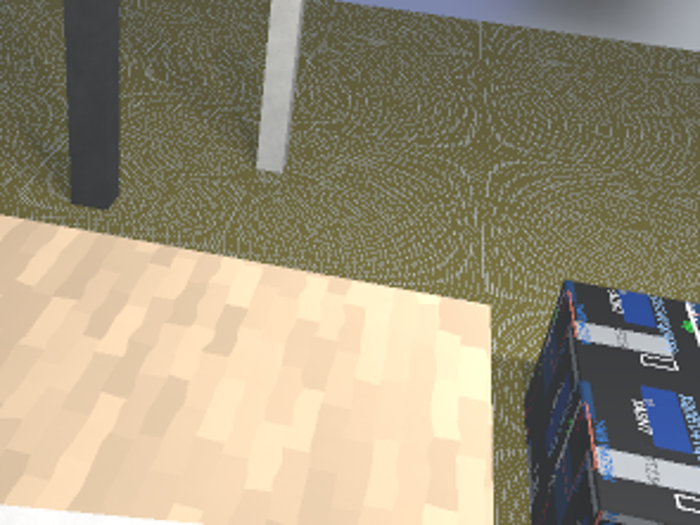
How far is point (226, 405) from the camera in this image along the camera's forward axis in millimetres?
645

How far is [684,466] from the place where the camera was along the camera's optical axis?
1412 millimetres

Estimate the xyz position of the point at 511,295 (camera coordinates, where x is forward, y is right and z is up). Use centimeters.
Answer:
(240.2, 42.4, -8.9)

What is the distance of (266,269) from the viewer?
810 millimetres

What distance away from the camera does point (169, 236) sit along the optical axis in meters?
2.42

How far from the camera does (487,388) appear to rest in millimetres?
709

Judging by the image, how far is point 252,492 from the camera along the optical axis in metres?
0.58

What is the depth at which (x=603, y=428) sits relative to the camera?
57.50 inches

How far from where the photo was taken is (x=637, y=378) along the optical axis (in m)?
1.59

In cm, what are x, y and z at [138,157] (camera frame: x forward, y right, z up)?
(280.1, -68.9, 34.1)

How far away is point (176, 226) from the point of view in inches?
97.10
